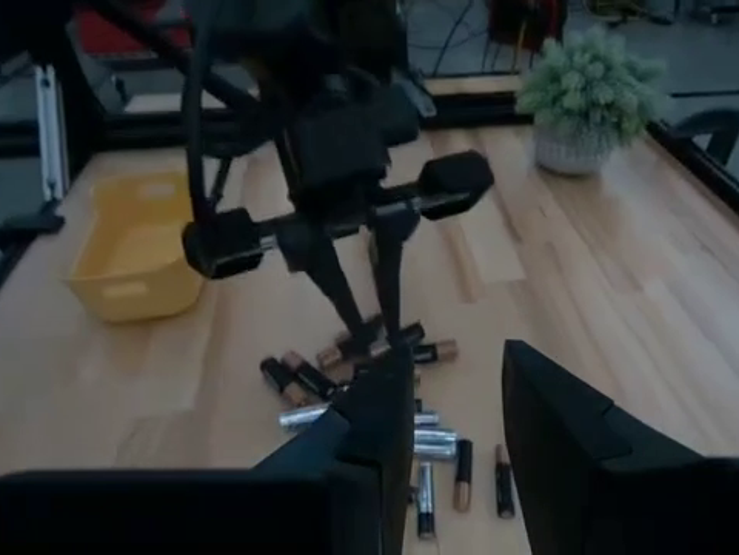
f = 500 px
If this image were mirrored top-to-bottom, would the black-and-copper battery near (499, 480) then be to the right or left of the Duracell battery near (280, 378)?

right

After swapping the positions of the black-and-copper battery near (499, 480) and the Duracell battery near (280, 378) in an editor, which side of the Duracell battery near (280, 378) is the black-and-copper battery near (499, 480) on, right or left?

left

